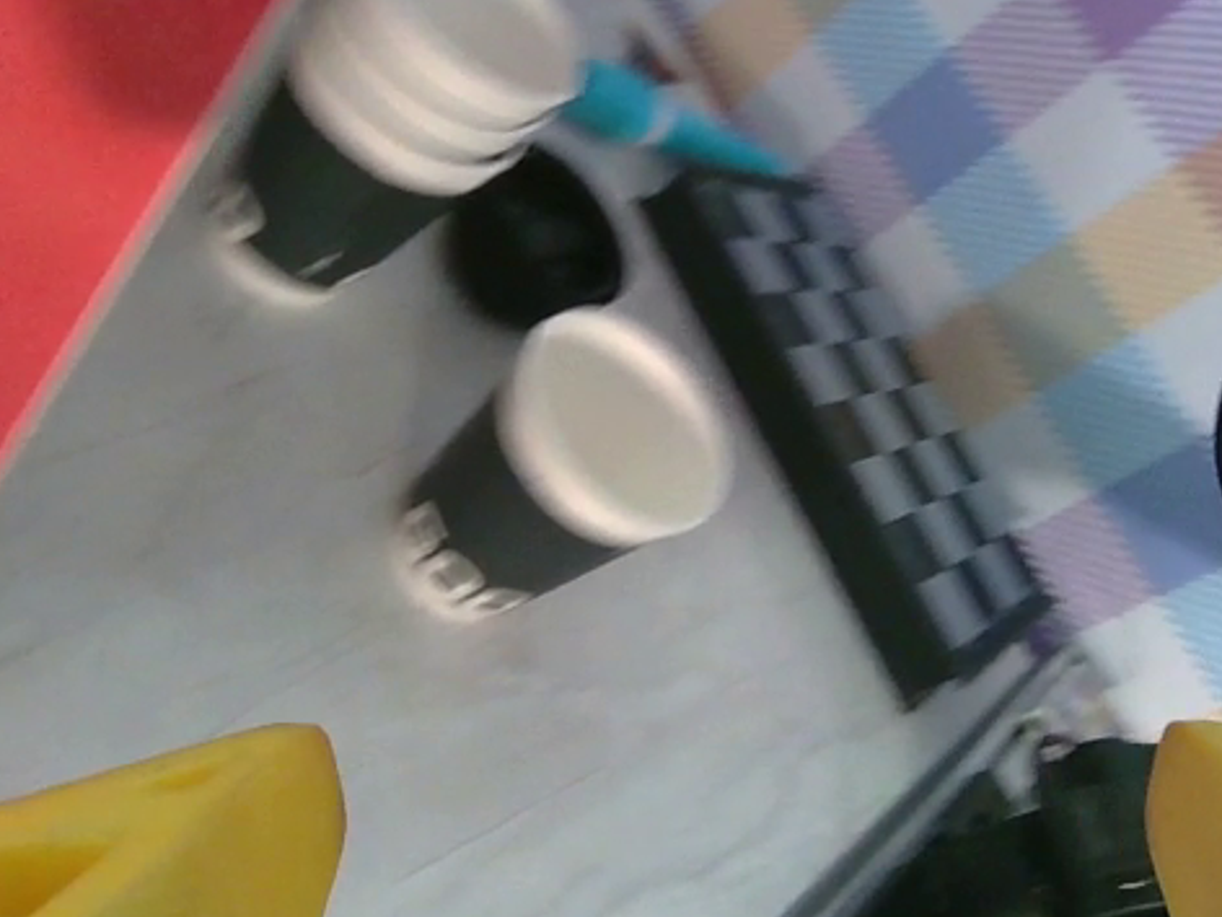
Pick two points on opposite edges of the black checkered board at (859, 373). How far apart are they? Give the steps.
Real span ≈ 34.1 cm
Opposite edges: (753, 182), (1008, 639)
Apparent span = √((1008 − 753)² + (639 − 182)²) = 523 px
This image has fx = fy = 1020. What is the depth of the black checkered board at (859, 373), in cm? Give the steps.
Distance from the camera = focal length × real span / apparent span = 1020 × 34.1 / 523 = 66.5 cm
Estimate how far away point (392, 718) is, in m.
0.352
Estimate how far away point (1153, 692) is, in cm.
75.1
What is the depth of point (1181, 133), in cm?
70.6
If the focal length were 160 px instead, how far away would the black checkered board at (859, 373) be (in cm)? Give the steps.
Distance from the camera = focal length × real span / apparent span = 160 × 34.1 / 523 = 10.4 cm
